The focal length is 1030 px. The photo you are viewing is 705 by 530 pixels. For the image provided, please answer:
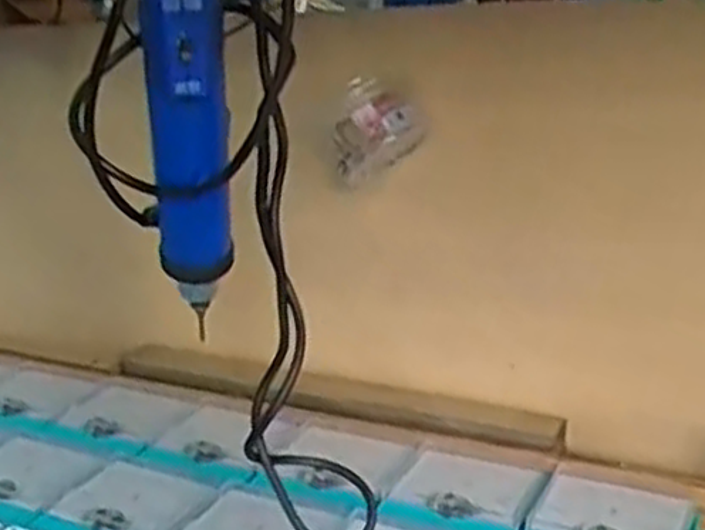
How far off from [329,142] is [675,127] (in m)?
0.256

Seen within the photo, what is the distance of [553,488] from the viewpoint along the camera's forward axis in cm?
72.9

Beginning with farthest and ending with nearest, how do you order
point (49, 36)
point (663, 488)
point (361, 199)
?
point (49, 36) → point (361, 199) → point (663, 488)

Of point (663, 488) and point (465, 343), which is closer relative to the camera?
point (663, 488)

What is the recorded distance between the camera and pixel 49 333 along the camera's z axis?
4.252ft

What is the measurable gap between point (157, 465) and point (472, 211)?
0.309 m

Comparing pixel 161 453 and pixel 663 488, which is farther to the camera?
pixel 161 453

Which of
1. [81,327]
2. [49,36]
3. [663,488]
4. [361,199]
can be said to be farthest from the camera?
[81,327]

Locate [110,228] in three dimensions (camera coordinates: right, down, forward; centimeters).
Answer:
(-31.3, -4.8, 132.4)

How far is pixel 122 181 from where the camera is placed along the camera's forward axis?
1.815 ft

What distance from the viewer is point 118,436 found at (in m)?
0.822

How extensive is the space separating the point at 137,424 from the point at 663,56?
0.499 metres

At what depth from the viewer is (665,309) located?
771 mm

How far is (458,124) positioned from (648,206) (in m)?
0.155

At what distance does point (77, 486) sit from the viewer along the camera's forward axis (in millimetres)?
742

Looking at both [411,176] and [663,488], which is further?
[411,176]

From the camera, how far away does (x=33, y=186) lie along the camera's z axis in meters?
1.203

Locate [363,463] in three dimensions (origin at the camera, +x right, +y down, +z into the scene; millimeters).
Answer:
(8, 149, 772)

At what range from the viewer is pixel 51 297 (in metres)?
1.272

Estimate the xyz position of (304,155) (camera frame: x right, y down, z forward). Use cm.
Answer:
(-3.6, -8.2, 77.1)

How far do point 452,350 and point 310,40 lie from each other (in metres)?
0.259

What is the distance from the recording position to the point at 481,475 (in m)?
0.741

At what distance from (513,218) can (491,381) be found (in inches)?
5.01
